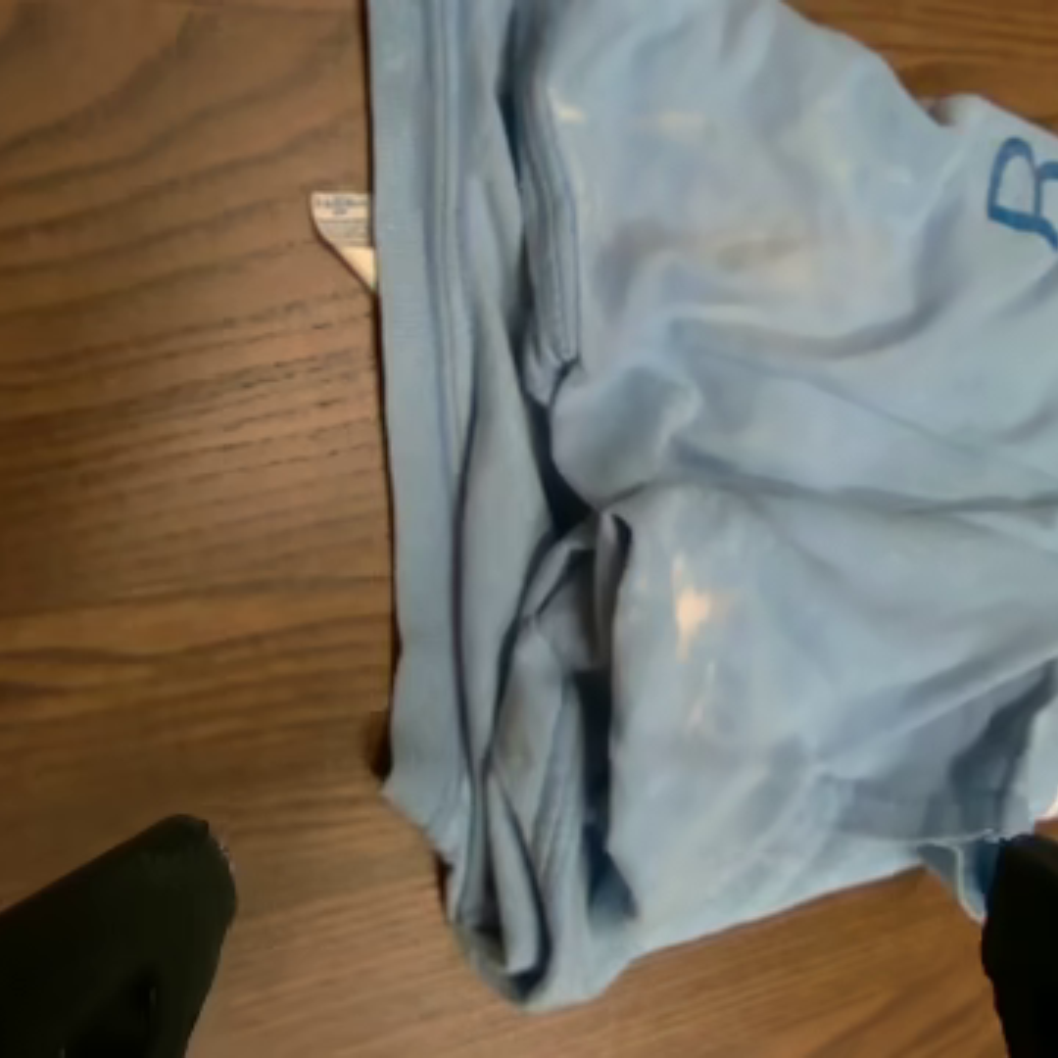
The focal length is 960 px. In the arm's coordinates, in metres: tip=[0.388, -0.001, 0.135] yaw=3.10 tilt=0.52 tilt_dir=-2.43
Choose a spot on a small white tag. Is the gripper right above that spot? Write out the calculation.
Small white tag: at (342, 207)
Spot straight below the gripper: (373, 610)
Gap right in the image ≈ -0.006 m
Gap up in the image ≈ 0.092 m
Image right, in the arm's axes = (cos(yaw), sin(yaw)) = (cos(3.10), sin(3.10)) = (-0.999, 0.042)
Image up, in the arm's axes = (-sin(yaw), cos(yaw)) = (-0.042, -0.999)
Move = gap right · image right + gap up · image up = -0.006 · (-0.999, 0.042) + 0.092 · (-0.042, -0.999) = (0.002, -0.092) m
Goal = tip + move = (0.388, -0.001) + (0.002, -0.092) = (0.390, -0.093) m
Distance to move = √(0.002² + (-0.092)²) = 0.092 m
Lined up (within 0.02 m)? 0.092 ≥ 0.02, so no
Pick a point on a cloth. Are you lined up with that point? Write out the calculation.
Cloth: at (974, 495)
Spot straight below the gripper: (373, 610)
Gap right in the image ≈ 0.177 m
Gap up in the image ≈ 0.023 m
Image right, in the arm's axes = (cos(yaw), sin(yaw)) = (cos(3.10), sin(3.10)) = (-0.999, 0.042)
Image up, in the arm's axes = (-sin(yaw), cos(yaw)) = (-0.042, -0.999)
Move = gap right · image right + gap up · image up = 0.177 · (-0.999, 0.042) + 0.023 · (-0.042, -0.999) = (-0.178, -0.016) m
Goal = tip + move = (0.388, -0.001) + (-0.178, -0.016) = (0.210, -0.017) m
Distance to move = √((-0.178)² + (-0.016)²) = 0.179 m
Lined up (within 0.02 m)? 0.179 ≥ 0.02, so no
